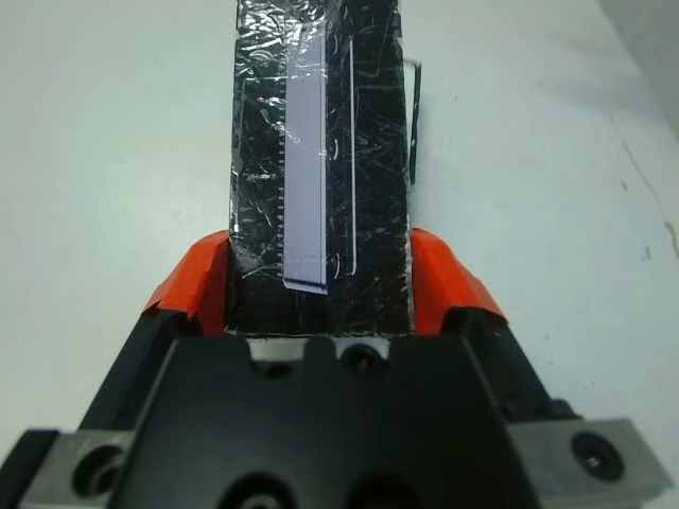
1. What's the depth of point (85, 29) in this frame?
In camera coordinates, point (85, 29) has a depth of 196 mm.
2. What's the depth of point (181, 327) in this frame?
In camera coordinates, point (181, 327) has a depth of 80 mm.
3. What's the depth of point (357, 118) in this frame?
In camera coordinates, point (357, 118) has a depth of 113 mm.
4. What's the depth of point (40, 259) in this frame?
In camera coordinates, point (40, 259) has a depth of 116 mm.
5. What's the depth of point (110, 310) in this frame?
In camera coordinates, point (110, 310) has a depth of 111 mm.
